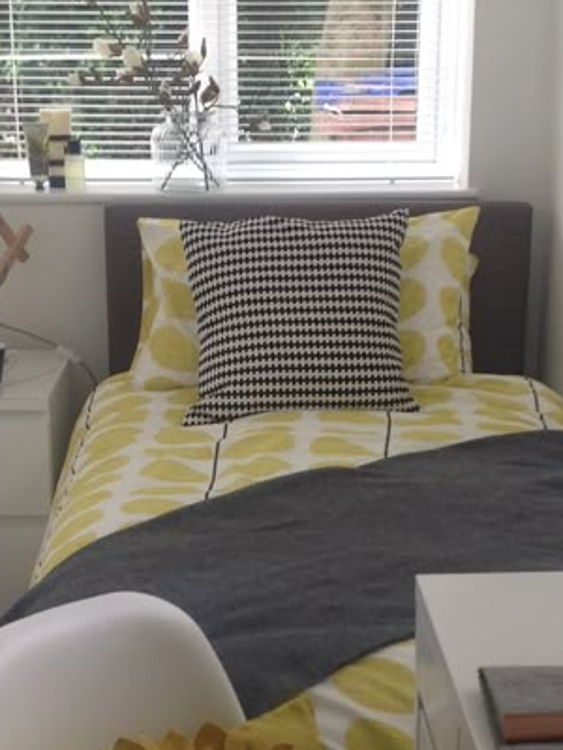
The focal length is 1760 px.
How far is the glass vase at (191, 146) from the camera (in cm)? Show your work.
Edges: (166, 114), (166, 190)
Actual size ≈ 17.6 cm
Apparent size = 190 - 114 = 76 px
Distance = focal length * actual size / apparent size = 1760 * 17.6 / 76 = 407.6 cm
